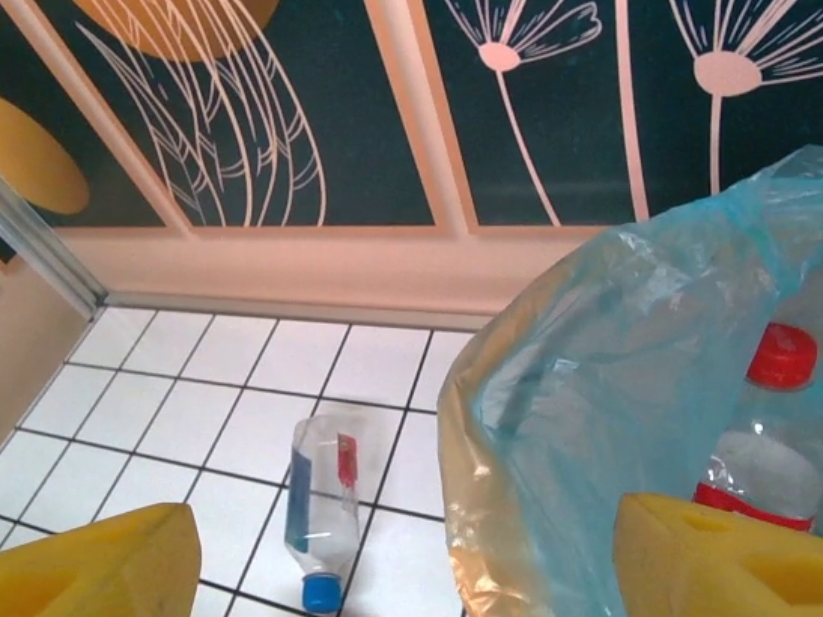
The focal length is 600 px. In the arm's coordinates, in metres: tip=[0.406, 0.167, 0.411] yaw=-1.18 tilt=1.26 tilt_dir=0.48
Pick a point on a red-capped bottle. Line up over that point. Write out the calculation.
Red-capped bottle: pixel (766, 440)
Where the gripper would land: below the picture
Error right in the picture ≈ 0.133 m
Error up in the picture ≈ 0.120 m
Picture right, in the arm's axes = (cos(yaw), sin(yaw)) = (cos(-1.18), sin(-1.18)) = (0.381, -0.925)
Picture up, in the arm's axes = (-sin(yaw), cos(yaw)) = (0.925, 0.381)
Move = error right × picture right + error up × picture up = 0.133 × (0.381, -0.925) + 0.120 × (0.925, 0.381) = (0.162, -0.077) m
Target = tip + move = (0.406, 0.167) + (0.162, -0.077) = (0.568, 0.090) m
Distance to move = √(0.162² + (-0.077)²) = 0.179 m
Lined up to begin with (within 0.02 m)? 0.179 ≥ 0.02, so no
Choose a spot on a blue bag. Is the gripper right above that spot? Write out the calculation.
Blue bag: pixel (616, 379)
Where the gripper would land: below the picture
Error right in the picture ≈ 0.059 m
Error up in the picture ≈ 0.113 m
Picture right, in the arm's axes = (cos(yaw), sin(yaw)) = (cos(-1.18), sin(-1.18)) = (0.381, -0.925)
Picture up, in the arm's axes = (-sin(yaw), cos(yaw)) = (0.925, 0.381)
Move = error right × picture right + error up × picture up = 0.059 × (0.381, -0.925) + 0.113 × (0.925, 0.381) = (0.127, -0.012) m
Target = tip + move = (0.406, 0.167) + (0.127, -0.012) = (0.533, 0.155) m
Distance to move = √(0.127² + (-0.012)²) = 0.128 m
Lined up (within 0.02 m)? 0.128 ≥ 0.02, so no
